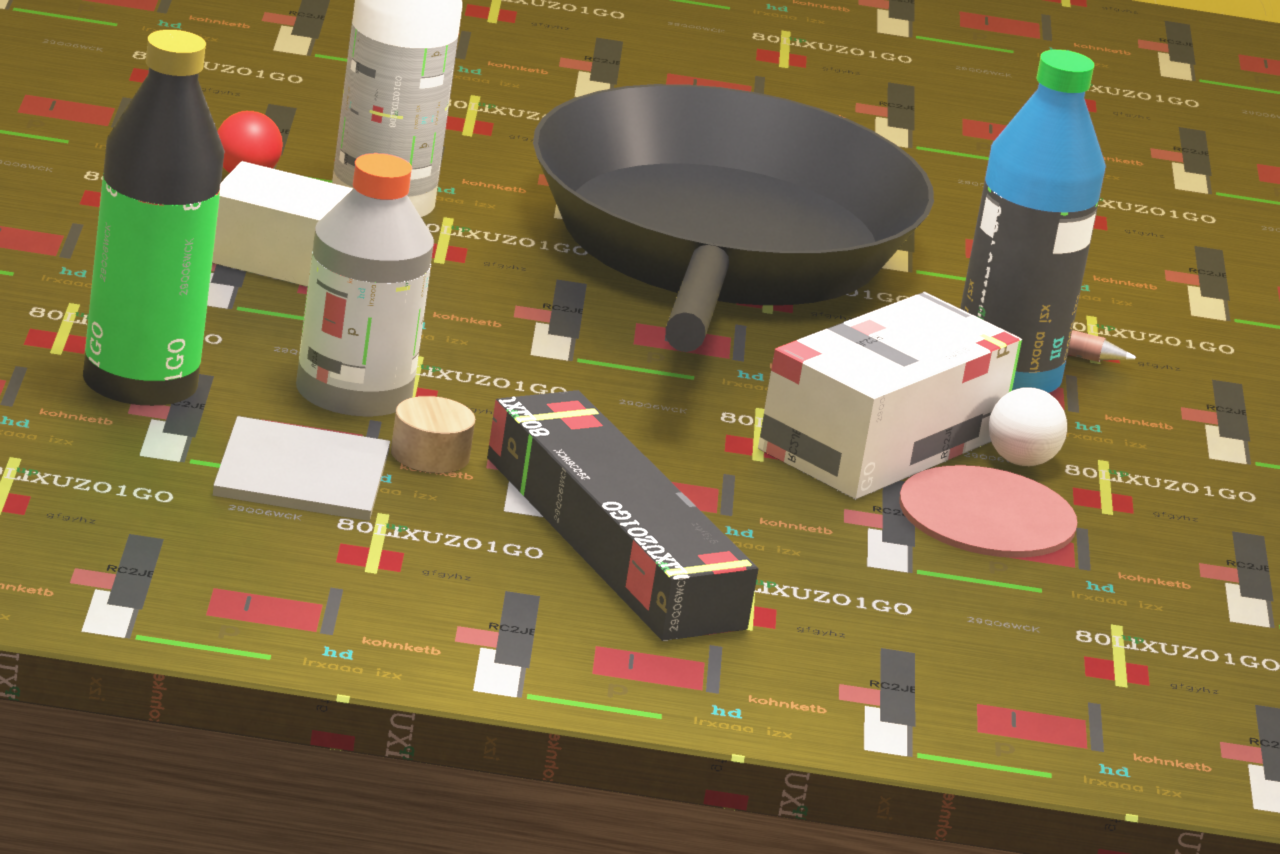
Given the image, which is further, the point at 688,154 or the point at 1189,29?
the point at 1189,29

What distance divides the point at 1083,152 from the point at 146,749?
1078 mm

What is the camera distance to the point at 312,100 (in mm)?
2917

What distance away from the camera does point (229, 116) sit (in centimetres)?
287.7

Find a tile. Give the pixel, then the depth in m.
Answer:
(302,468), 2.465 m

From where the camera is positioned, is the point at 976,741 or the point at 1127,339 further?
the point at 1127,339

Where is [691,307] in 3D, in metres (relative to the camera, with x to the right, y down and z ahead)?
(0.028, -0.064, 2.551)

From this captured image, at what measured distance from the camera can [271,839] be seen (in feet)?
10.99

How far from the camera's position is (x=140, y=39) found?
2965mm

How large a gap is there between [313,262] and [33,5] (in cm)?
53.9

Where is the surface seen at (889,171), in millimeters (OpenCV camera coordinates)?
(151, -154, 2861)

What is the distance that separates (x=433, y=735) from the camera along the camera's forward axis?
2.28 metres

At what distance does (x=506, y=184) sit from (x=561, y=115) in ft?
0.17

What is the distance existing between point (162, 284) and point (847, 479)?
379mm

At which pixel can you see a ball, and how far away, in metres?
(250,140), 2.773 metres

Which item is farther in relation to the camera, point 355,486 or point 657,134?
point 657,134

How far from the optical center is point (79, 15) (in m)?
2.98

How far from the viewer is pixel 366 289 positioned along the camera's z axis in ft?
8.23

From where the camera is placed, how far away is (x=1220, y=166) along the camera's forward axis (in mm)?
3034
